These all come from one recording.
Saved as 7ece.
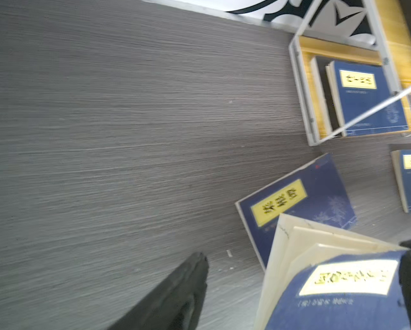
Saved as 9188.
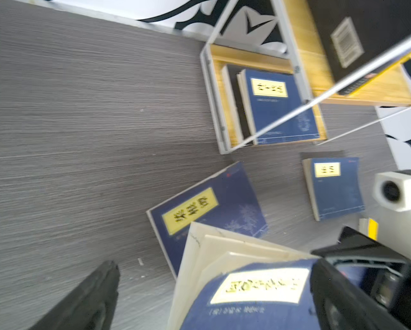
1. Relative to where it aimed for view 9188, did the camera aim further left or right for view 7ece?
left
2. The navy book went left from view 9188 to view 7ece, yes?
no
